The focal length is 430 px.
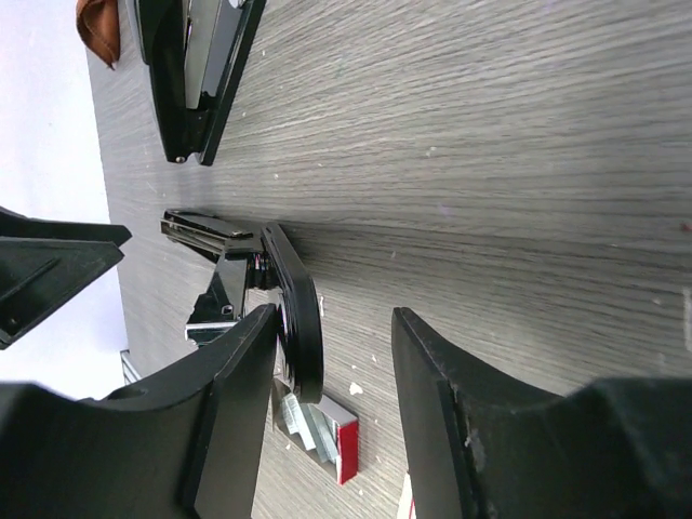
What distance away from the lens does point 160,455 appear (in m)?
0.06

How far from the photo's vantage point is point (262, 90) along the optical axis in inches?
9.92

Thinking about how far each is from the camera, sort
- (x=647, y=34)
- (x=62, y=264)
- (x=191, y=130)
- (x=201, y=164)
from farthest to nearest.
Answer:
(x=201, y=164) > (x=191, y=130) > (x=62, y=264) > (x=647, y=34)

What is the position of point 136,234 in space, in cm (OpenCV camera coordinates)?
(-26.2, -3.9, 54.5)

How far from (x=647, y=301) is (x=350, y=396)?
0.15m

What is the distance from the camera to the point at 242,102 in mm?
273

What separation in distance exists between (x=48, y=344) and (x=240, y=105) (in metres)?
0.64

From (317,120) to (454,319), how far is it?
121 mm

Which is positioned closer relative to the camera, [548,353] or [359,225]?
[548,353]

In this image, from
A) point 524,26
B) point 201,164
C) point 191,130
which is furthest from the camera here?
point 201,164

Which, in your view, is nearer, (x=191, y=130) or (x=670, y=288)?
(x=670, y=288)

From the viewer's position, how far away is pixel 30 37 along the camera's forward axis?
0.60 metres

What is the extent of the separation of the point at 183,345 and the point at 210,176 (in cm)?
21.6

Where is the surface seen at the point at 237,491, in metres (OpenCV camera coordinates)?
(-0.023, 0.050, 0.093)

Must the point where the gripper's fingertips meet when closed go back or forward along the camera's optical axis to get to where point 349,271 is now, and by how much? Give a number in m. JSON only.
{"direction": "forward", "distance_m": 0.065}

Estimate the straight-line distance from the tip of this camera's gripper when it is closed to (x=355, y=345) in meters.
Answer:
0.08

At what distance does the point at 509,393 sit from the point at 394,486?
0.17 m

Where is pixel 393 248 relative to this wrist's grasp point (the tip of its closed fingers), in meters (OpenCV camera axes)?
(0.026, -0.025, 0.039)

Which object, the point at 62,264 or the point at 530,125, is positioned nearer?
the point at 530,125

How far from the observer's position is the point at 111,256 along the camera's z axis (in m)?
0.28

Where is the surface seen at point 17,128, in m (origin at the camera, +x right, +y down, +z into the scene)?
(-0.470, -0.199, 0.612)

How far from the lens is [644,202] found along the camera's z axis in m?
0.11

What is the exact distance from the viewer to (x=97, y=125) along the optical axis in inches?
24.38

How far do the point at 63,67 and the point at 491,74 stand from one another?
0.72m

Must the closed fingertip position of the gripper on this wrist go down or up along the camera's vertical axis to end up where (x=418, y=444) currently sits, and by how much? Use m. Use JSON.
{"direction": "down", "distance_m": 0.025}

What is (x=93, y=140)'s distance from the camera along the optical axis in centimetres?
67.1

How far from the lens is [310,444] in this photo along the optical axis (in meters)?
0.25
